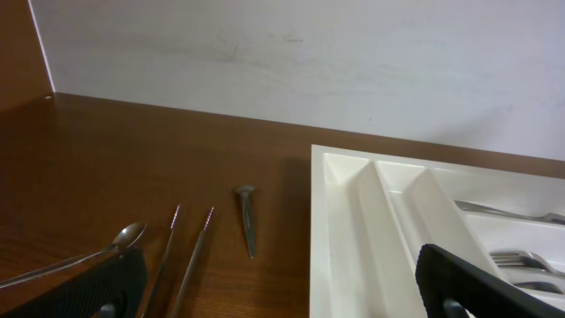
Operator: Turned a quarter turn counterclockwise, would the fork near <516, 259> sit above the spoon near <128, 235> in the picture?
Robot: Yes.
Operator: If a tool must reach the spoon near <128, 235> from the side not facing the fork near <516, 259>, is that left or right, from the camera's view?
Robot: Left.
